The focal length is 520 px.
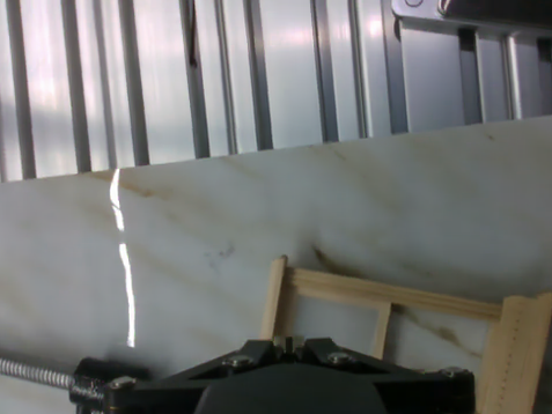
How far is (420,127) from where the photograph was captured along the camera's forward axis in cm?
29.4

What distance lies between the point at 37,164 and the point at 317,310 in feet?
0.673

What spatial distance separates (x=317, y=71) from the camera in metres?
0.306

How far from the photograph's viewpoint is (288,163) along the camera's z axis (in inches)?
12.22

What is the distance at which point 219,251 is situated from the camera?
1.059 feet

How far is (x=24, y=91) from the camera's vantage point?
13.77 inches

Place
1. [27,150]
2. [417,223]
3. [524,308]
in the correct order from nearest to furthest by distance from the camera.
[524,308] → [417,223] → [27,150]

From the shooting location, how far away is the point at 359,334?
0.302 metres

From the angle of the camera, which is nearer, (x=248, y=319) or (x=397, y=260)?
(x=397, y=260)

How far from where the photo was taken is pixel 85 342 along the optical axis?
347 mm

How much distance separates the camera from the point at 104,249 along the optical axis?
34.0 cm

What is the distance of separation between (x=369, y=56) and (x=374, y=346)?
0.167 m

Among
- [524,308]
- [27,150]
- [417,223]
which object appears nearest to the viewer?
[524,308]

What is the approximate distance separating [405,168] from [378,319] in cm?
8.8

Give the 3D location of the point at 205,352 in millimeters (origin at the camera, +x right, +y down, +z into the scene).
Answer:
(-44, 90, 328)

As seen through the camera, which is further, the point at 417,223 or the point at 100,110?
the point at 100,110

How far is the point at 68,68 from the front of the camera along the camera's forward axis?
0.342m

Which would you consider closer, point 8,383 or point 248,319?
point 248,319

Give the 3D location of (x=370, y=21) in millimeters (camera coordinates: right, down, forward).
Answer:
(54, -107, 298)

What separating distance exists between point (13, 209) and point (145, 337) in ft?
0.401

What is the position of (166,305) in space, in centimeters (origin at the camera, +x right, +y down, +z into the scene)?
(-6.9, 6.2, 33.3)

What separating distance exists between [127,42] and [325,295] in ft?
0.653

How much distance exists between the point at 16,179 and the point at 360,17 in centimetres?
24.4
